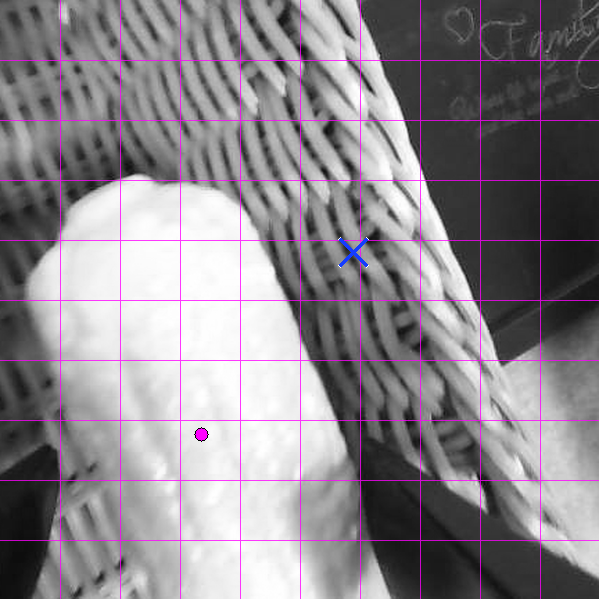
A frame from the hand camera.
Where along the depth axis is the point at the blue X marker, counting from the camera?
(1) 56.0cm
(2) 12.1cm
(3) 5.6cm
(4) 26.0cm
2
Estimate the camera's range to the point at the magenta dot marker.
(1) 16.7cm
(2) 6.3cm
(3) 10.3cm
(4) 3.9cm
3
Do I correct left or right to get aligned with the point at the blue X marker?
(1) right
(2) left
1
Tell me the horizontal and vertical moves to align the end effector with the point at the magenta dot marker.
left 0.3cm; up 1.6cm
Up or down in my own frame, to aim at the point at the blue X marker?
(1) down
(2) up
2
